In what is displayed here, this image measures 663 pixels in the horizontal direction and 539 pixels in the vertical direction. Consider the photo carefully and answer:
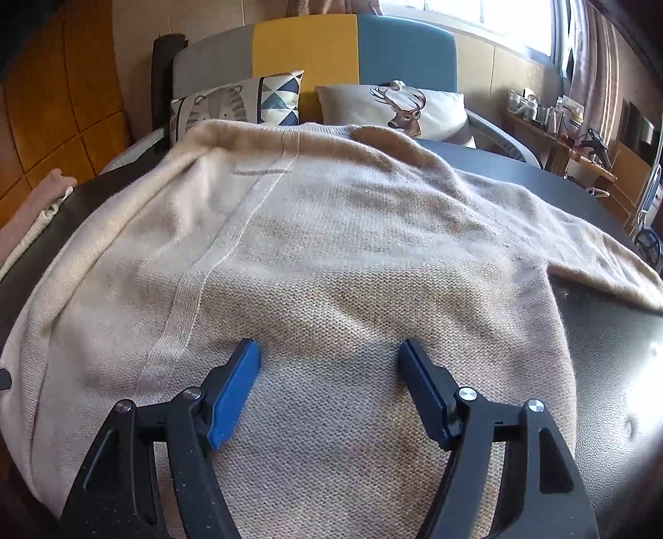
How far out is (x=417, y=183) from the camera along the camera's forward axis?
0.22 m

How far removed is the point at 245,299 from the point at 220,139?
260mm

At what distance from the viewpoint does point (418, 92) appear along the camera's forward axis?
0.63 meters

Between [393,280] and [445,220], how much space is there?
0.08 meters

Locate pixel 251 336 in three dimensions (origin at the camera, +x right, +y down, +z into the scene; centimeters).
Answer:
(-3.7, 2.9, 11.8)

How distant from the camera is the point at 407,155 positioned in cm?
25.6

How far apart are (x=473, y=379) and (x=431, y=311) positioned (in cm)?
4.3

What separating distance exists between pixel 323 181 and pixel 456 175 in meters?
0.14

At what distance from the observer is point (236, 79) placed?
673 millimetres

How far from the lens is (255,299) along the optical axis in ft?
0.42

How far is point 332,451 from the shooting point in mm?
85

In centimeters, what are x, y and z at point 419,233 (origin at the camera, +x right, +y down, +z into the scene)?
(6.6, -3.1, 17.0)

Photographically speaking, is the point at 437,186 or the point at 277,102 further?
the point at 277,102

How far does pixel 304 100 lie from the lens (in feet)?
2.32

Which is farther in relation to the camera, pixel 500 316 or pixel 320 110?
pixel 320 110

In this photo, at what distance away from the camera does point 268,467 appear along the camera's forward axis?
0.260 feet

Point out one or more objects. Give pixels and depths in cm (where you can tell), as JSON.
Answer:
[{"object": "deer cushion", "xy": [398, 108], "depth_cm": 61.3}, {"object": "beige knit sweater", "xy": [332, 257], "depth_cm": 15.3}, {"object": "cluttered desk", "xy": [560, 125]}]

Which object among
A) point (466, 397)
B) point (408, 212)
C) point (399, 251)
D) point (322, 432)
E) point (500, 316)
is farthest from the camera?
point (408, 212)
